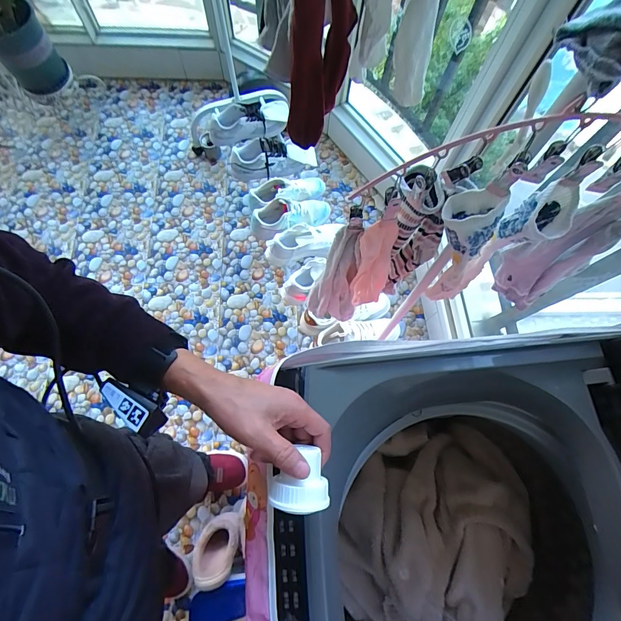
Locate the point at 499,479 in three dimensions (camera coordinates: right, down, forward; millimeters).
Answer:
(345, 309, 650)

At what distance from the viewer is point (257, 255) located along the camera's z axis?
4.710ft

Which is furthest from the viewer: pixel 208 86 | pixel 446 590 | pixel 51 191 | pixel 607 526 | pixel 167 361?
pixel 208 86

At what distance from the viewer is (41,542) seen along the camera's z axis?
251 mm

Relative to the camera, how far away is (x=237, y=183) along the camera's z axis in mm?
1530

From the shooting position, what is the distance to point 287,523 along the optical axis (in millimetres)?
383

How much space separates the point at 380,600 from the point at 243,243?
120.2cm

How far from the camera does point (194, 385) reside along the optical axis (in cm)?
33.6

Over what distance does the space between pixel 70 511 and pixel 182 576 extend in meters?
0.994

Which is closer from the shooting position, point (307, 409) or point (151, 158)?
point (307, 409)

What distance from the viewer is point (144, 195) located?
1.504 metres

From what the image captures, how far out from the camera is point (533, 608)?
610 millimetres

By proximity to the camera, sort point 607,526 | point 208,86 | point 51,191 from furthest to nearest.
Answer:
1. point 208,86
2. point 51,191
3. point 607,526

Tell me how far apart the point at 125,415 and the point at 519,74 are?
1.037 meters

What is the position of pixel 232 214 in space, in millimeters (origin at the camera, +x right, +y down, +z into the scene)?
(-327, -403, 1489)

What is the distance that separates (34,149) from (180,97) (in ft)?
2.227

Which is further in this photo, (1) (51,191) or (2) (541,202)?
(1) (51,191)

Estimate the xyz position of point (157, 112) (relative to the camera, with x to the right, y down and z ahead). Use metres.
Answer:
(-0.719, -0.934, 1.675)

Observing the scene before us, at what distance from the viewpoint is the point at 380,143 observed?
1.545 meters

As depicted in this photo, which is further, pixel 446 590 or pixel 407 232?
pixel 446 590

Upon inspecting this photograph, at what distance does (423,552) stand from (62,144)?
201.2 cm

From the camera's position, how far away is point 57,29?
166.7 cm

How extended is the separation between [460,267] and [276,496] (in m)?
0.372
